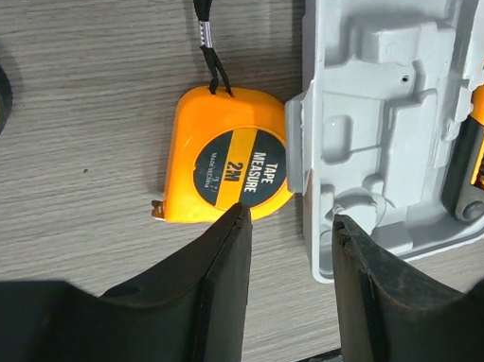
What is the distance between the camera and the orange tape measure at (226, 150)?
About 167 millimeters.
